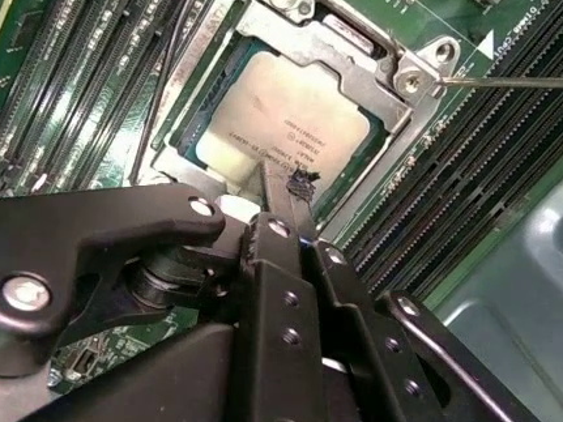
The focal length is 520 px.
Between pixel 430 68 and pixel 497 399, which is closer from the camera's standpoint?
pixel 497 399

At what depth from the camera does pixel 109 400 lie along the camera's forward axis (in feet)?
0.201

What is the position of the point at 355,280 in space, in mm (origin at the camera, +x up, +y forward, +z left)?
(-16, 123, -17)

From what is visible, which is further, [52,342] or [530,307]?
[530,307]

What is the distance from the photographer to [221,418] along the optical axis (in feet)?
0.223

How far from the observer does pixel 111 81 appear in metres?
0.152

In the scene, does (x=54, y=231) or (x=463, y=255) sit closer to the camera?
(x=54, y=231)

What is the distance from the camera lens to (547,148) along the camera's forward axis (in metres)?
0.175

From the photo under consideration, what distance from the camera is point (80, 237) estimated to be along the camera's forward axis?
3.19 inches

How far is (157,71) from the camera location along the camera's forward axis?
153 millimetres

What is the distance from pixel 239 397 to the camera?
6.8 cm

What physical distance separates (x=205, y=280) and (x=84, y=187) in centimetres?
7.8

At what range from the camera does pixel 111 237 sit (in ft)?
0.285

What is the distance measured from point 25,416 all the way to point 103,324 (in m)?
0.042

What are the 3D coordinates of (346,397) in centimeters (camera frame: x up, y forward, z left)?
(-3.1, 8.7, -1.1)

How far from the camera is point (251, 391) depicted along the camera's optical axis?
67mm

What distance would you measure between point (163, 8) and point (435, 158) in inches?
3.75

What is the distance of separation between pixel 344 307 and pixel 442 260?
0.098 m

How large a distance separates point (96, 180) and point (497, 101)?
0.428 ft

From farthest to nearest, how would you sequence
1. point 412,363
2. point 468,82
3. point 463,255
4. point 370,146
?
point 463,255 > point 370,146 > point 468,82 > point 412,363

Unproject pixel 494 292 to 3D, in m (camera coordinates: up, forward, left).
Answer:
(-0.028, 0.186, -0.074)

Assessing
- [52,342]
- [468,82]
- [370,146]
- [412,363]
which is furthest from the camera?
[370,146]

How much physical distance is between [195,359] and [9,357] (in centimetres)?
2.6
